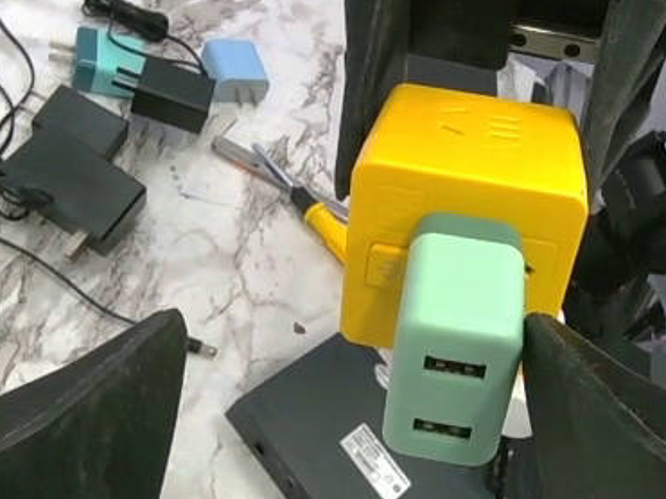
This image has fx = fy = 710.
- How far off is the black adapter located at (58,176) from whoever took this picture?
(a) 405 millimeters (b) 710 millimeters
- a
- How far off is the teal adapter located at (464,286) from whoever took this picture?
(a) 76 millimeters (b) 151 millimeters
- b
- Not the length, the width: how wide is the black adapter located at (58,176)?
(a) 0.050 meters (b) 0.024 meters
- a
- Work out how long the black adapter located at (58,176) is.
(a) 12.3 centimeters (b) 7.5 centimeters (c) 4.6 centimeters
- b
